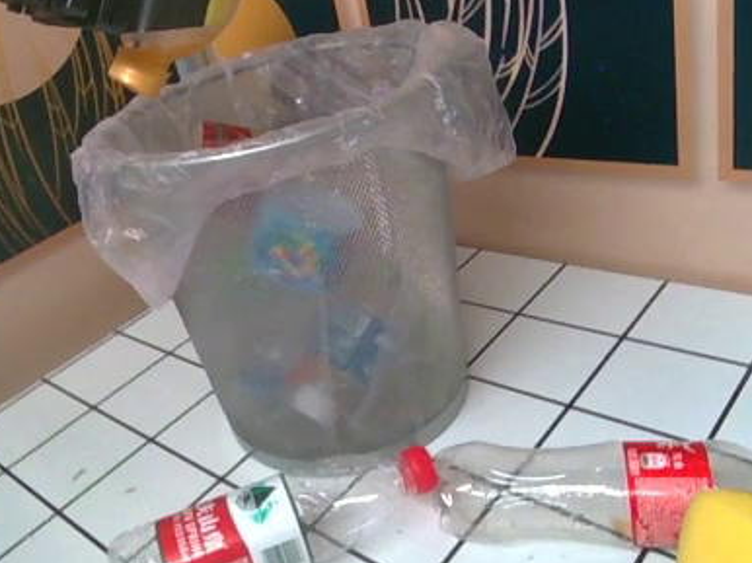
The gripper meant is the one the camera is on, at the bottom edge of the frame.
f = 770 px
Prompt: Say whether the bottle near column 217, row 550 is less than 0.22 meters from the pincer tips.
Response: no

